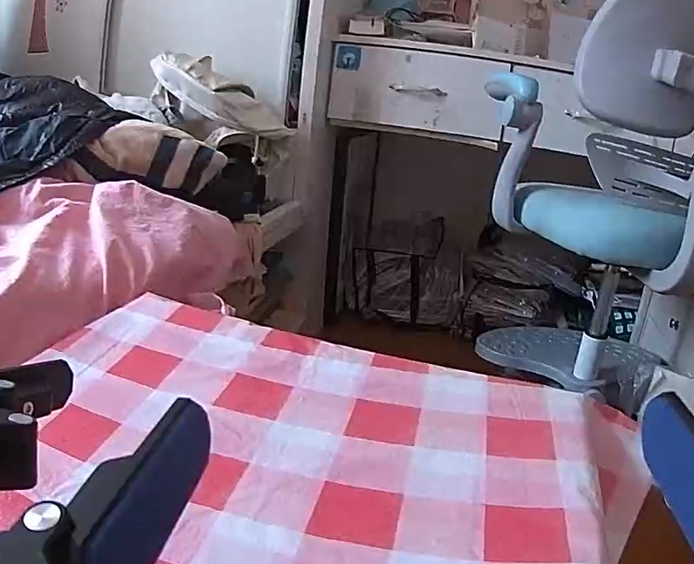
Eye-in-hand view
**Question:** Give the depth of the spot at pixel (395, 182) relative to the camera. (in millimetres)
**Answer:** The camera is 1776 mm from the spot at pixel (395, 182).

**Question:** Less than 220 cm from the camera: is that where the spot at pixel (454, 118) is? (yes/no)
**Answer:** Yes

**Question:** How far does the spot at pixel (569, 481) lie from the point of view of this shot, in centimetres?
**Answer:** The camera is 35.6 cm from the spot at pixel (569, 481).

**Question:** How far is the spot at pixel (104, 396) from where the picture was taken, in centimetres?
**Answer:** Maybe 42.3 cm.

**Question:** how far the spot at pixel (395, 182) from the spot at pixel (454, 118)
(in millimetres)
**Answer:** approx 631 mm

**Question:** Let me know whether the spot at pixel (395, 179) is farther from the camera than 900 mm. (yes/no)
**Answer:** Yes

